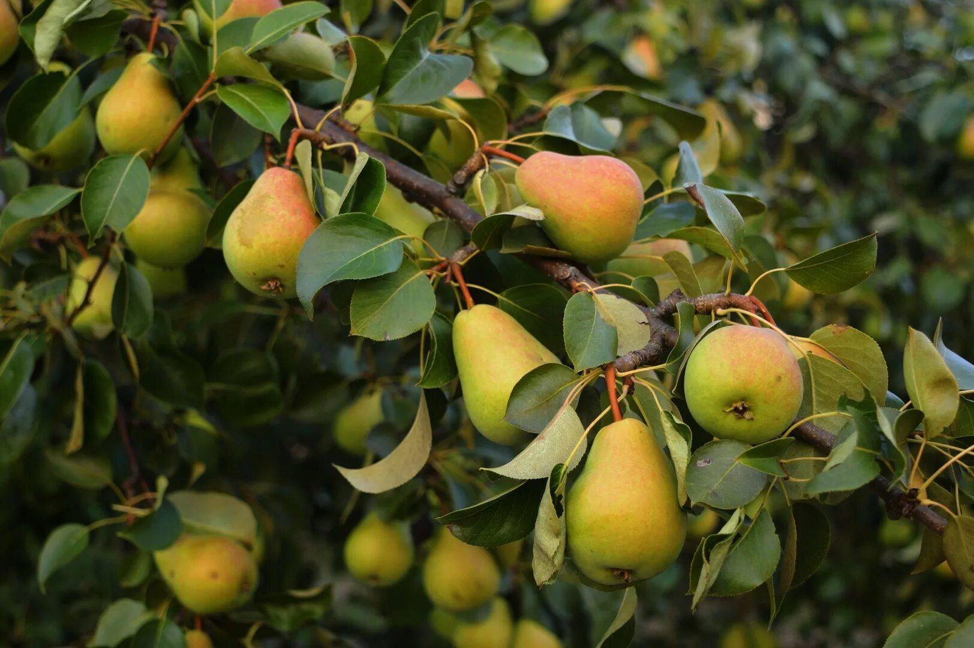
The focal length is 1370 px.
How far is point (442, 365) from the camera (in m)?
0.869
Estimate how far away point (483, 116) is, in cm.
101.7
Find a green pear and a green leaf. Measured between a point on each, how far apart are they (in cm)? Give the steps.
Green pear: pixel (625, 507), depth ≈ 75.2 cm
Green leaf: pixel (498, 516), depth ≈ 79.0 cm
Difference in the image plane ≈ 7.0 cm
Depth difference = 79.0 - 75.2 = 3.8 cm
Total distance = sqrt(difference in the image plane^2 + depth difference^2) = sqrt(7.0^2 + 3.8^2) = 8.0 cm
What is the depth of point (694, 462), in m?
0.755
